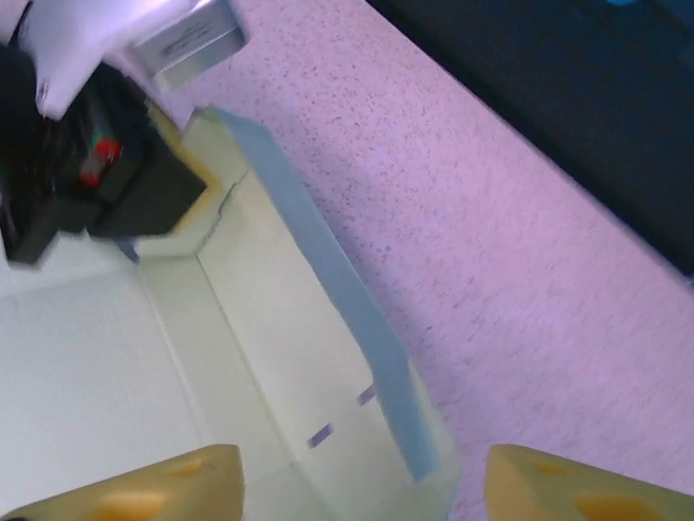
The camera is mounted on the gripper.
For the next grasp on the paper box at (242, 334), shift left or shift right? Tell me briefly.
Left, I think.
What's the distance from my viewpoint to the paper box? Round it. Answer in a sentence.
The paper box sits about 30 cm away.
